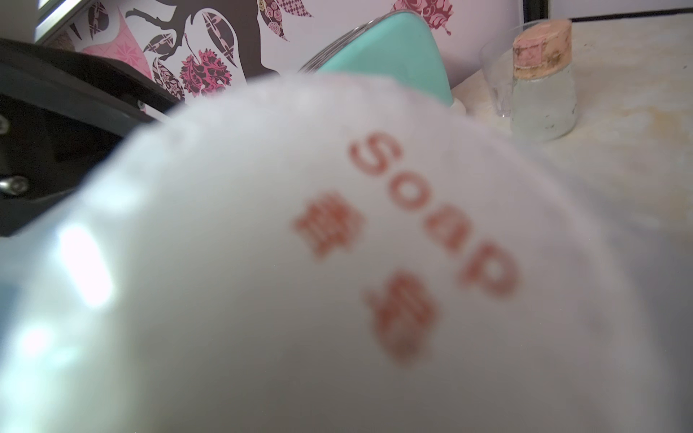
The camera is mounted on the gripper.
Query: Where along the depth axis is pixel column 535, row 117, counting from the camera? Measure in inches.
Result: 11.2
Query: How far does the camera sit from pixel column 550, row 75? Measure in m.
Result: 0.256
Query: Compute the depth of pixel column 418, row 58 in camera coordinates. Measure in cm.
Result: 33.4
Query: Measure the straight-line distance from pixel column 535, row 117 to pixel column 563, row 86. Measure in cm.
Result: 3.5
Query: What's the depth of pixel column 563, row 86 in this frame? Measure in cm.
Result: 26.1
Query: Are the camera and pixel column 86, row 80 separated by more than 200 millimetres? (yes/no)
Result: no
